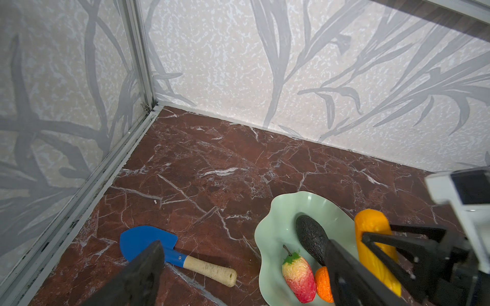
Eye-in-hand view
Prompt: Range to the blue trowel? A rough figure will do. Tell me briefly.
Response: Roughly 301 millimeters.

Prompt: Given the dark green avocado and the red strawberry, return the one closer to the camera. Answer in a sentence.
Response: That would be the red strawberry.

